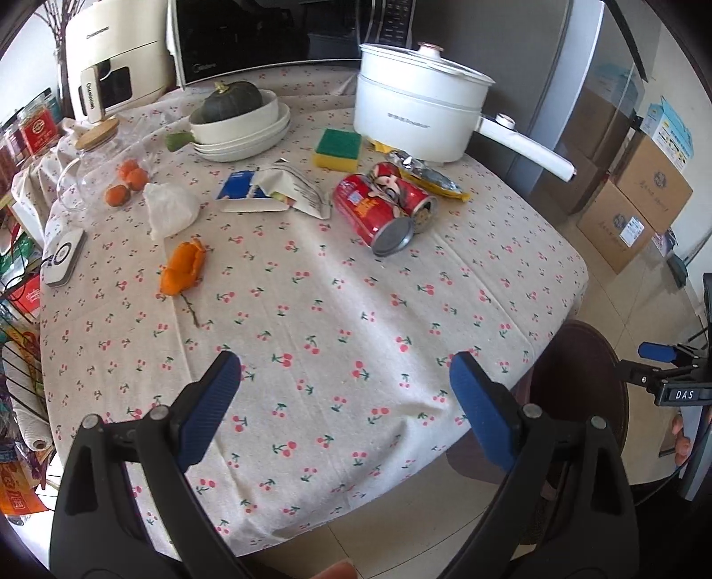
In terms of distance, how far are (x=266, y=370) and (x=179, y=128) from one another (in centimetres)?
46.4

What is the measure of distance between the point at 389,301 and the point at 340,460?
141 mm

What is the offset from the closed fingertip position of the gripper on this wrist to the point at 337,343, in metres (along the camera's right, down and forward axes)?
(-0.006, 0.020, 0.103)

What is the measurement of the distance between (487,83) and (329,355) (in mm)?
440

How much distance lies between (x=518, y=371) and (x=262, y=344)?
0.237 meters

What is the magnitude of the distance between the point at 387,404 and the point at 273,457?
0.100m

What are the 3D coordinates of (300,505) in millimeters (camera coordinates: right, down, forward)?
(-32, 163, 147)

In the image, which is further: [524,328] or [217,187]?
[217,187]

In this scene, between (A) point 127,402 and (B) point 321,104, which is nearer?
(A) point 127,402

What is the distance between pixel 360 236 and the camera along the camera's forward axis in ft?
0.893

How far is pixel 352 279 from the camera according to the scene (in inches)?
10.16

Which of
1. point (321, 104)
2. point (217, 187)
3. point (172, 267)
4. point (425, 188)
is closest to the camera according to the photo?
point (172, 267)

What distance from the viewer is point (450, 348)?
221 mm

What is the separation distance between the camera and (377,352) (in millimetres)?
227

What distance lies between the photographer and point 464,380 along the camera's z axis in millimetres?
93

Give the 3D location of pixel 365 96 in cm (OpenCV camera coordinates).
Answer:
(3.3, -29.4, 36.8)

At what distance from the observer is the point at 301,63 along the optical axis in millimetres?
414

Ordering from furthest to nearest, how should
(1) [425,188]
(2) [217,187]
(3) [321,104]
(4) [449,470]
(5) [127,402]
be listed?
(3) [321,104] → (4) [449,470] → (1) [425,188] → (2) [217,187] → (5) [127,402]

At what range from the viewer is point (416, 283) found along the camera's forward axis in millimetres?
262

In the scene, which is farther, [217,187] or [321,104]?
[321,104]

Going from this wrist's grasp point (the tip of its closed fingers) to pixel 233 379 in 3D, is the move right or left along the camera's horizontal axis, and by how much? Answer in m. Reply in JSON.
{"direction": "left", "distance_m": 0.045}

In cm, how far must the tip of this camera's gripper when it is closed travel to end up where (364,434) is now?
9.5

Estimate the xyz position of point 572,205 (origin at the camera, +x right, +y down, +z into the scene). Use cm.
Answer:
(91.5, -30.1, 78.7)

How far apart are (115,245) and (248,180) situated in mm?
206

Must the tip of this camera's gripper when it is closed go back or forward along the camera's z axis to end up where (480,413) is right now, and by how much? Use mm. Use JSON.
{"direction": "back", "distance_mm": 54}

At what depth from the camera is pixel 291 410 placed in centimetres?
19.6

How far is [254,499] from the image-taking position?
5.76 inches
